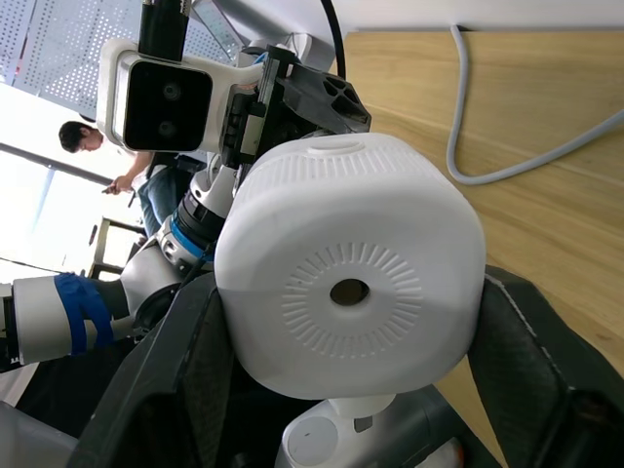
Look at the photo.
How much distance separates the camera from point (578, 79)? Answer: 11.5 inches or so.
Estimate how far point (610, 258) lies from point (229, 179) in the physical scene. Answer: 10.6 inches
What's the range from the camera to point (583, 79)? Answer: Somewhere near 11.4 inches.
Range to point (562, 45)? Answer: About 12.3 inches.
